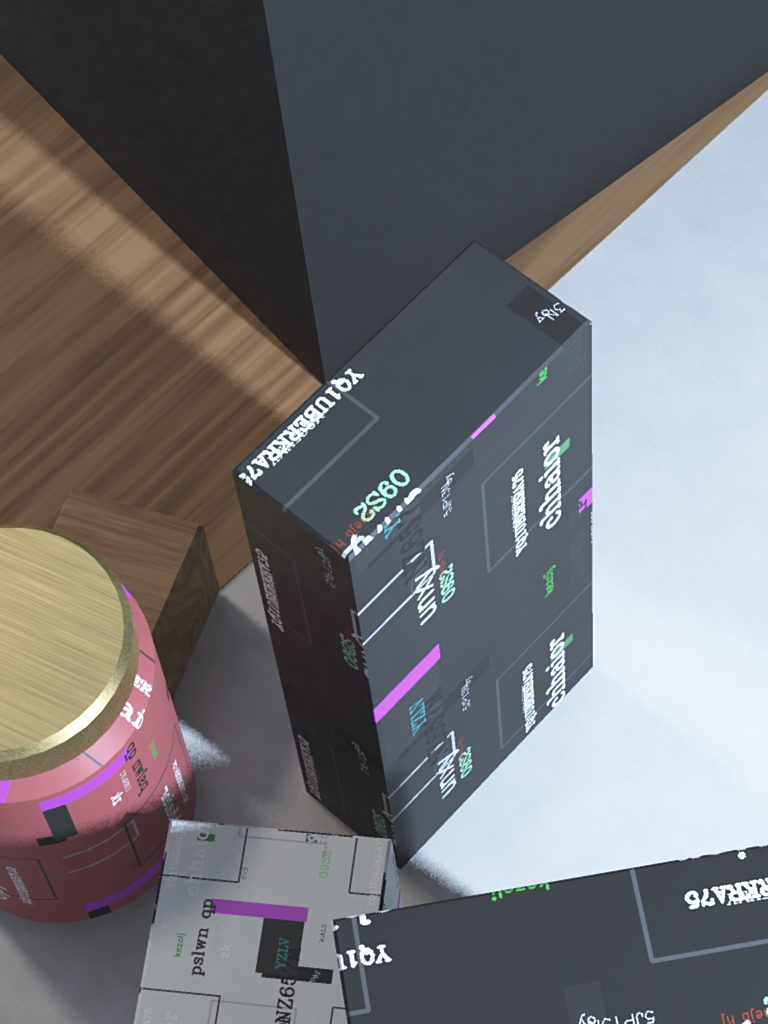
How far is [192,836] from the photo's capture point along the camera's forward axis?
2.223 feet

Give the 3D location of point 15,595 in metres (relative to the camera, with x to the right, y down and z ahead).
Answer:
(-0.092, 0.021, 0.675)

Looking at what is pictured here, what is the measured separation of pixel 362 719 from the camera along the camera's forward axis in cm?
67.0

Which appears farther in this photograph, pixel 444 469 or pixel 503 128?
pixel 503 128

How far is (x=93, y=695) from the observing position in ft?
2.163

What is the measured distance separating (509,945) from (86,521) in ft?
0.825

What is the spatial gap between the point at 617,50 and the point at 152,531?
201 mm

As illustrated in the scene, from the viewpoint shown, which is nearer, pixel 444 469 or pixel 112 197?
pixel 444 469

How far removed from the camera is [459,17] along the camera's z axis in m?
0.734

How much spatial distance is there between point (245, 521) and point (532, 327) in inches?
3.15

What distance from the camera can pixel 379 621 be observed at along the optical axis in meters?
0.626

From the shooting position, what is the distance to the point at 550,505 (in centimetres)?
66.9

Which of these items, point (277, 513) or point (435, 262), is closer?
point (277, 513)

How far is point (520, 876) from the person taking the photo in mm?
744

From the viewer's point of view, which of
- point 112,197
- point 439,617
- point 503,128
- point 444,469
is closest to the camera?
point 444,469

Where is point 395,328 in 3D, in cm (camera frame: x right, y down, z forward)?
(0.3, -4.2, 62.1)

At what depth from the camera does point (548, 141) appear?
2.666 feet

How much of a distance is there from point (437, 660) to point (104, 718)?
0.084 m

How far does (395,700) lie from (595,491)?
0.523ft

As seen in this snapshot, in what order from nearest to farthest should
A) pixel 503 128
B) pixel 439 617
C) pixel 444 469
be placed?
pixel 444 469 < pixel 439 617 < pixel 503 128

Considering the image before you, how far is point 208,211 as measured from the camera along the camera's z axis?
2.677 ft

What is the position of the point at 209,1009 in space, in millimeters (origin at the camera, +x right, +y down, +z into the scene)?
(-42, 121, 655)
